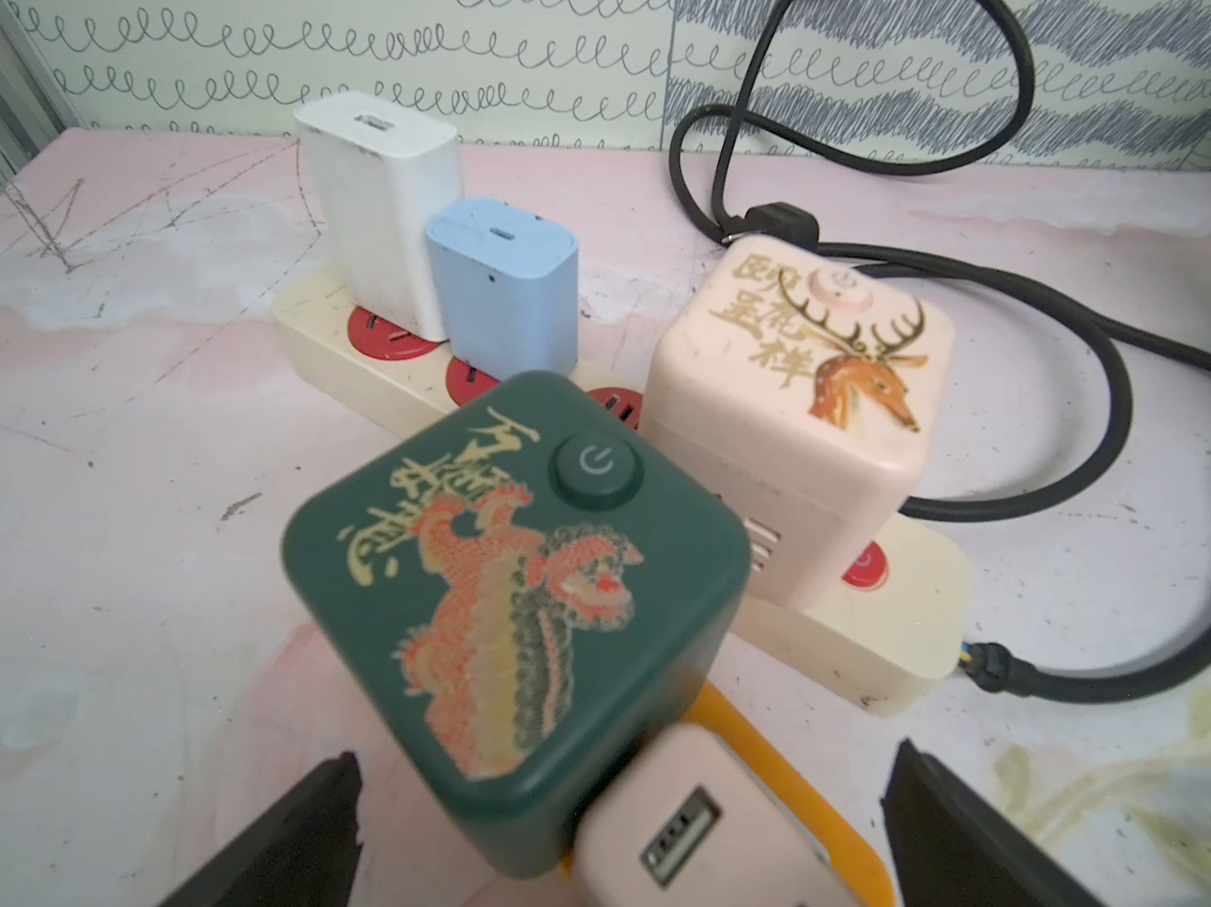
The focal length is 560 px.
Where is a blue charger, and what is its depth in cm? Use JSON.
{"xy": [505, 291], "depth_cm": 15.6}
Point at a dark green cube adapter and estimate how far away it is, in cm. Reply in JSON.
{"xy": [514, 592], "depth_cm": 7.7}
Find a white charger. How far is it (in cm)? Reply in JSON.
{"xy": [379, 203], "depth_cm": 16.2}
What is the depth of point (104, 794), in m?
0.138
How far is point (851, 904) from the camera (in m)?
0.074
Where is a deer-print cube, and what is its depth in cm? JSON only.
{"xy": [797, 394], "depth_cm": 10.6}
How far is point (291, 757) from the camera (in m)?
0.146
